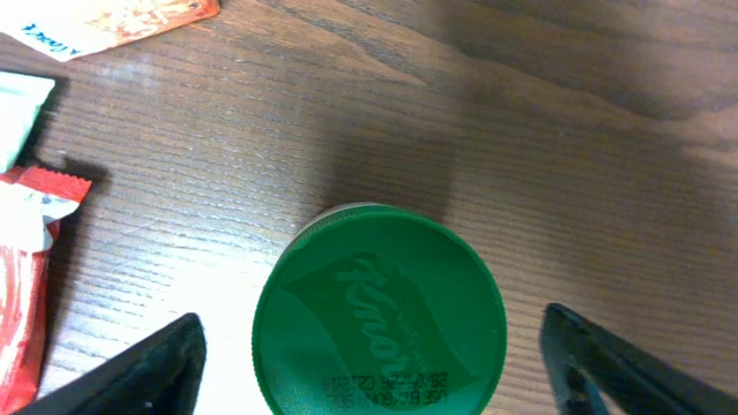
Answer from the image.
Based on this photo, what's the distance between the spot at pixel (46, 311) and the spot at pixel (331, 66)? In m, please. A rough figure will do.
About 0.17 meters

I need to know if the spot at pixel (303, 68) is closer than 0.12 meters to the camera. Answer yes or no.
No

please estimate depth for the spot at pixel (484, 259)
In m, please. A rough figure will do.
About 0.18 meters

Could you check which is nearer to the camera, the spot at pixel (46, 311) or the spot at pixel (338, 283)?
The spot at pixel (338, 283)

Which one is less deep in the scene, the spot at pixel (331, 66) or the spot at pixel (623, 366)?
The spot at pixel (623, 366)

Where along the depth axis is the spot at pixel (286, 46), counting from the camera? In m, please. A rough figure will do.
About 0.17 meters

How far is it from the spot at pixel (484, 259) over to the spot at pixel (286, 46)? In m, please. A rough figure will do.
About 0.14 meters

